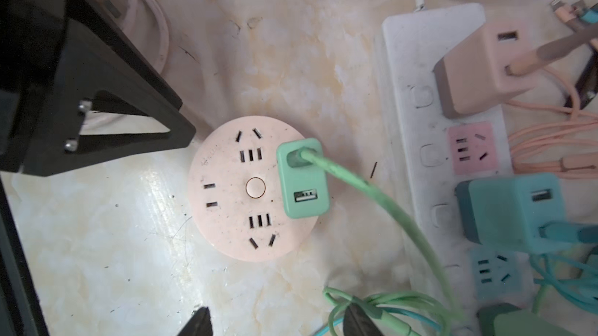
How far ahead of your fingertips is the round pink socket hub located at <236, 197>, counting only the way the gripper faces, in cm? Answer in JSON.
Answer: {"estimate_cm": 9.3}
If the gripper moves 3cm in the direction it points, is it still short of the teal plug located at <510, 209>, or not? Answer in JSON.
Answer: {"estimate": true}
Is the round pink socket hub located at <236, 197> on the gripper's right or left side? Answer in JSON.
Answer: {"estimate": "left"}
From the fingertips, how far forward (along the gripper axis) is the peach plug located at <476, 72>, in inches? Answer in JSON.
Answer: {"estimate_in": 3.8}
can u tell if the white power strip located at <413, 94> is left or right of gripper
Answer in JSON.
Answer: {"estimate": "right"}
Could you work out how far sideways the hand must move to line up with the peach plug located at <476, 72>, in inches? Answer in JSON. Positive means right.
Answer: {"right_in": 4.6}
